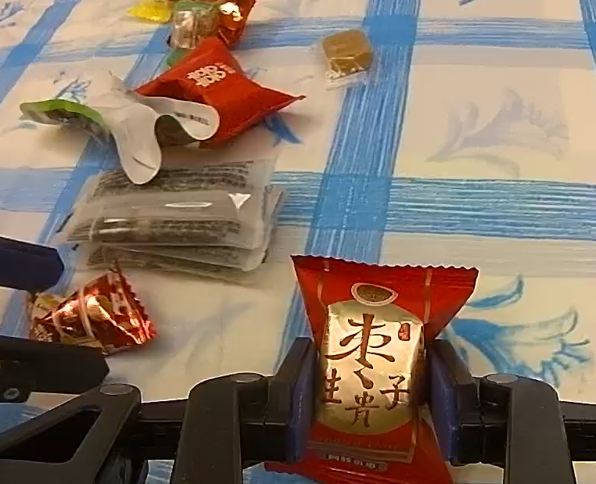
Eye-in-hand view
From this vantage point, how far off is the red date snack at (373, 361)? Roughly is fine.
Somewhere near 0.13 m.
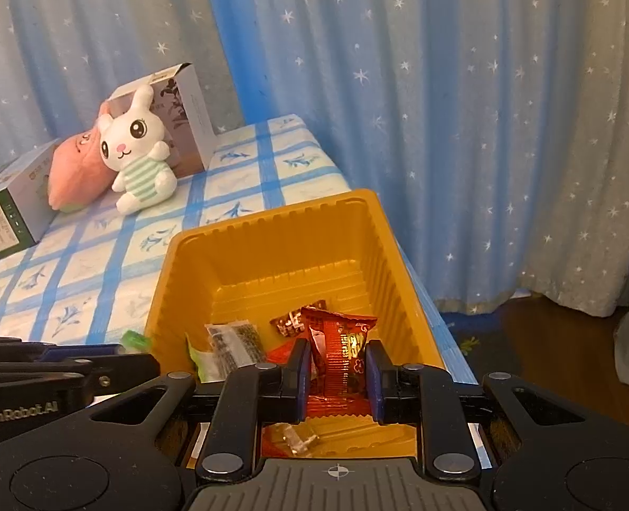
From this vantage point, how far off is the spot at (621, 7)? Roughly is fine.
Somewhere near 0.56 m.
